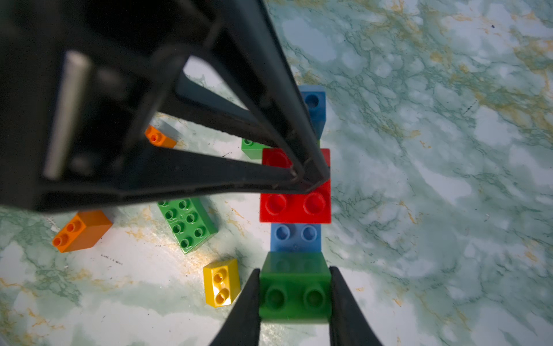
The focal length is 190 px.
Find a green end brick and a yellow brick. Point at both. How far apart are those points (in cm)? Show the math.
Green end brick: at (185, 214), depth ≈ 19.5 cm
Yellow brick: at (221, 280), depth ≈ 17.2 cm
Gap across the image ≈ 6.7 cm
Depth gap = 19.5 - 17.2 = 2.3 cm
Total distance = √(gap across the image² + depth gap²) = √(6.7² + 2.3²) = 7.1 cm
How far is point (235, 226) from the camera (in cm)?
21.0
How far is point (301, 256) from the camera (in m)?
0.100
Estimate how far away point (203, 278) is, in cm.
18.6
